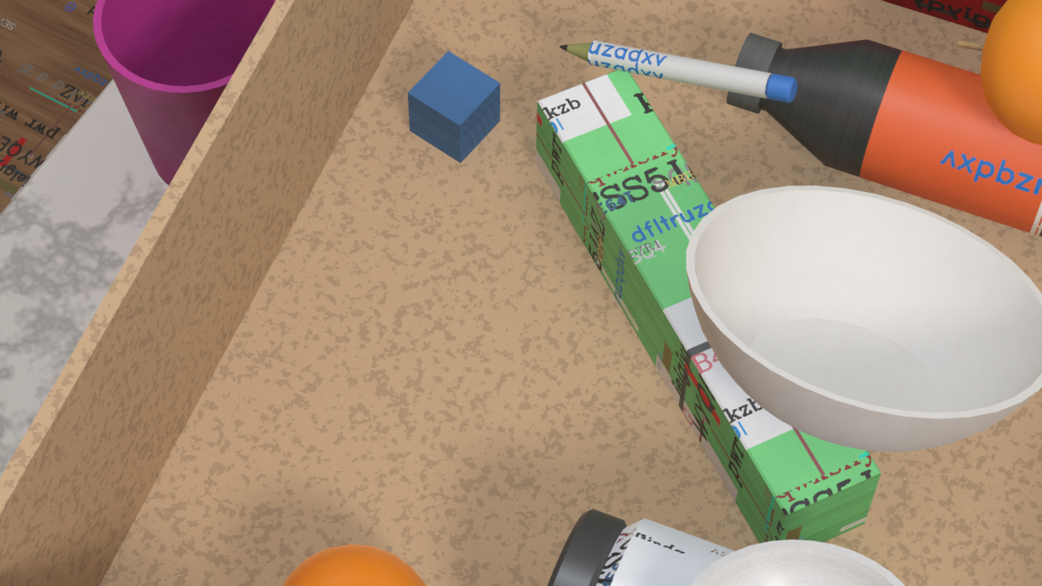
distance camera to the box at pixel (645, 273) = 83.7 centimetres
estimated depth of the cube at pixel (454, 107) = 89.6 centimetres
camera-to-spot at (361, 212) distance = 90.2 centimetres
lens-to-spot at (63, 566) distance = 77.4 centimetres
